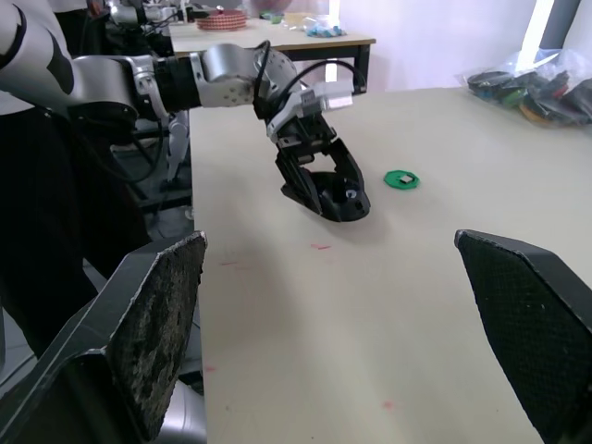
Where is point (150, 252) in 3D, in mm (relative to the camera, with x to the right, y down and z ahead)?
(-29, 6, 72)

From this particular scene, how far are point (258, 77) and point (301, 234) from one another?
7.05 inches

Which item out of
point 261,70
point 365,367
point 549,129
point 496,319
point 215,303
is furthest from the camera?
point 549,129

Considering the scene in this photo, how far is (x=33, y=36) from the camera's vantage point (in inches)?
11.93

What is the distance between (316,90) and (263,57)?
91mm

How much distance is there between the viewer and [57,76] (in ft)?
1.074

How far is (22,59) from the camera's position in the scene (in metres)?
0.298

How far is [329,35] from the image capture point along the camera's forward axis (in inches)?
57.92

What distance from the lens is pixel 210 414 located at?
0.788 ft

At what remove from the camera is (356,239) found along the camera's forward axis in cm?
38.7

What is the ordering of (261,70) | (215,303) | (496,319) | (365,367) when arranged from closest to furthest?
(496,319), (365,367), (215,303), (261,70)

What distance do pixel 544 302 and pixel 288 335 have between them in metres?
0.241

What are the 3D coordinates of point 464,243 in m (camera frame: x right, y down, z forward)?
(0.048, 0.006, 0.100)

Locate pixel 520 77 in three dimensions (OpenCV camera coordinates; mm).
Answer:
(444, -282, 686)

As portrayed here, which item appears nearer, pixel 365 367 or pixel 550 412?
pixel 550 412

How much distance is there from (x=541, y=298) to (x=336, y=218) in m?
0.333

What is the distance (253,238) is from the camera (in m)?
0.394

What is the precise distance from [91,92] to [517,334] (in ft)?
1.326

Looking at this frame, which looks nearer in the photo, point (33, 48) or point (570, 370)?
point (570, 370)

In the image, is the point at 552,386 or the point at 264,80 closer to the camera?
the point at 552,386

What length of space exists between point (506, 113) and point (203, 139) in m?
0.580

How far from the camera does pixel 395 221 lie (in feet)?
1.346

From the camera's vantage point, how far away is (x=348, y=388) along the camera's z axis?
0.251 meters
